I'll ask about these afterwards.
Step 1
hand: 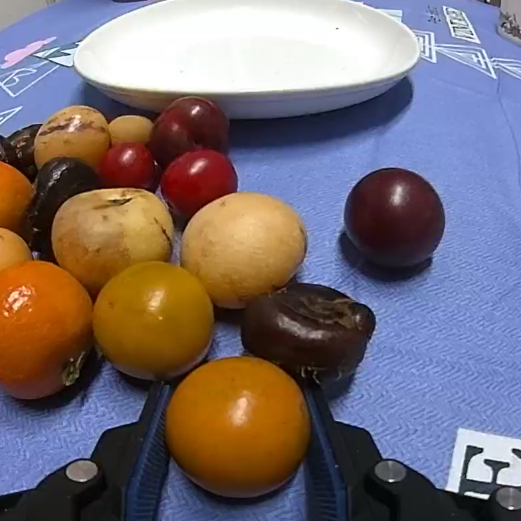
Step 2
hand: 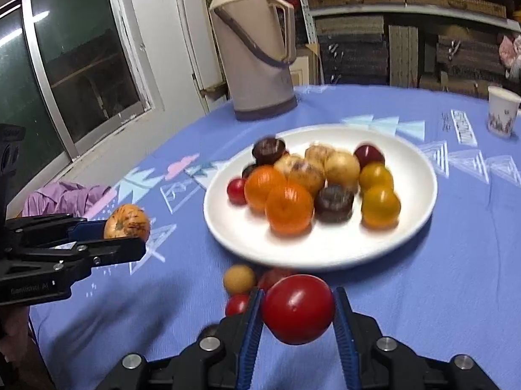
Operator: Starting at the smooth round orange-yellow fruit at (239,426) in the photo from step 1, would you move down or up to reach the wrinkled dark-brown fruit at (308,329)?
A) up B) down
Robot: A
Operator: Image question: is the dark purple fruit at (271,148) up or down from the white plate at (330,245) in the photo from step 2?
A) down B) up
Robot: B
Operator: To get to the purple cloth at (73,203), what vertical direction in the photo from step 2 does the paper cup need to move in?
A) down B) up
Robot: A
